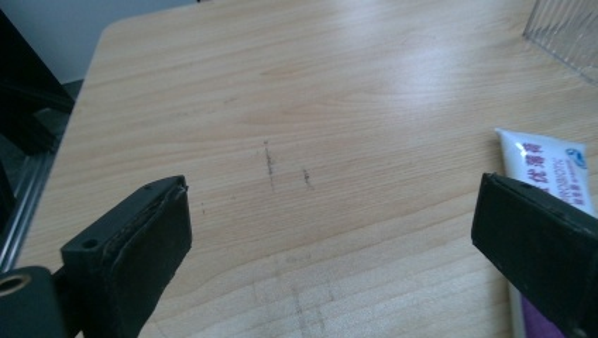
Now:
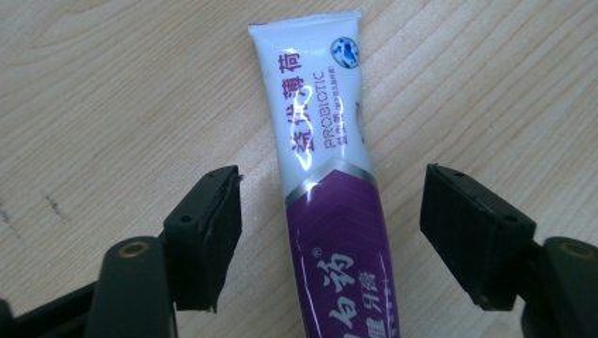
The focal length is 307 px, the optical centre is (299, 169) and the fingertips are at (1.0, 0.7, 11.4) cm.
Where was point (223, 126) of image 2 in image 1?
[453, 177]
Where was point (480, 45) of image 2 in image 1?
out of view
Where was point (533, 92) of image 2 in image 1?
out of view
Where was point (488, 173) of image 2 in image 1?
out of view
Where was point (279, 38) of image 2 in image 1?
[521, 137]
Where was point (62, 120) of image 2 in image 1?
[336, 136]
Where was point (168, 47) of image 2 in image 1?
[424, 124]
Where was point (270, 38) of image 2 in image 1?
[513, 135]
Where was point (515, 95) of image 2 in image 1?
out of view
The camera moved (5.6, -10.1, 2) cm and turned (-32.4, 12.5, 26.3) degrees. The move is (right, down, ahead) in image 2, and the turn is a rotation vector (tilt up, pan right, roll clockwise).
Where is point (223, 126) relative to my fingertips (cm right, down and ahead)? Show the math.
Same point in image 1: (453, 177)
Lens distortion: small
Corrected for the turn = (453, 177) rotated by (32.4, -12.5, -26.3) degrees = (344, -70)
Shift in y = -70 - 126 = -196 px
Pixels from centre = -70 - 169 = -239 px
Depth = (focal length · move down - pixels from centre · move ahead) / shift = (307 · (-10.1) - (-239) · 2) / (-196) = (-3100.7 - (-478)) / (-196) = -2622.7 / (-196) = 13.4 cm
Right of the camera = (x - centre x) · depth / focal length = (223 - 299) · 13.4 / 307 = -3.3 cm
Down from the camera = (y - centre y) · depth / focal length = (126 - 169) · 13.4 / 307 = -1.9 cm
Offset = (right, down, depth) - fingertips = (-3.3, -1.9, 13.4) - (1.0, 0.7, 11.4) = (-4.3, -2.6, 2.0) cm
If I closed now, would that point be between the fingertips? no
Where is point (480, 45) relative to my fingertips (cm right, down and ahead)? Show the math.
Same point in image 1: out of view, so can't triangulate
Estimated depth ≈ 12.8 cm
Right of the camera = (x - centre x) · depth / focal length = (480 - 299) · 12.8 / 307 = 7.5 cm
Down from the camera = (y - centre y) · depth / focal length = (45 - 169) · 12.8 / 307 = -5.2 cm
Offset = (right, down, depth) - fingertips = (7.5, -5.2, 12.8) - (1.0, 0.7, 11.4) = (6.5, -5.9, 1.4) cm
If I closed now, would that point be between the fingertips? no
